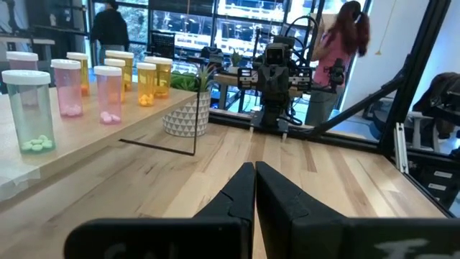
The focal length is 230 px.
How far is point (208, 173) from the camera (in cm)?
47.7
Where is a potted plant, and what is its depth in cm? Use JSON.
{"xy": [190, 82], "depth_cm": 62.3}
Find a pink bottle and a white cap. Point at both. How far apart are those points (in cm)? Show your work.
Pink bottle: pixel (108, 73), depth ~ 23.8 cm
White cap: pixel (13, 55), depth ~ 25.6 cm
Offset across the image ~ 11.8 cm
Depth offset = 25.6 - 23.8 = 1.8 cm
Distance = sqrt(offset across the image**2 + depth offset**2) = sqrt(11.8**2 + 1.8**2) = 11.9 cm
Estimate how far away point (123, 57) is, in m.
0.397
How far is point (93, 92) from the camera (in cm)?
38.2
